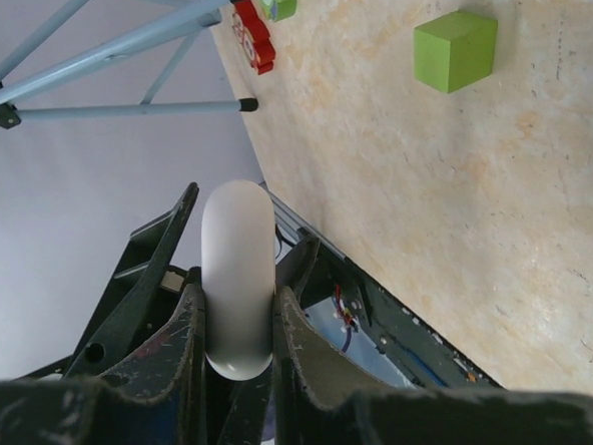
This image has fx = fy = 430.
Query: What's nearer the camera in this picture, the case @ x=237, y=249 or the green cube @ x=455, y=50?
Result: the case
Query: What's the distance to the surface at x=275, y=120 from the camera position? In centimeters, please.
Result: about 56.6 centimeters
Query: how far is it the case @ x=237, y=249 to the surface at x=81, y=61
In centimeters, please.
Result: about 36.7 centimeters
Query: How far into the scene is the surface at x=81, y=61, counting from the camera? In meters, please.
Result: about 0.401 meters
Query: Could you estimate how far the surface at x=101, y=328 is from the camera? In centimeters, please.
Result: about 17.1 centimeters
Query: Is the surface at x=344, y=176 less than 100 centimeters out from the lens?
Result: yes
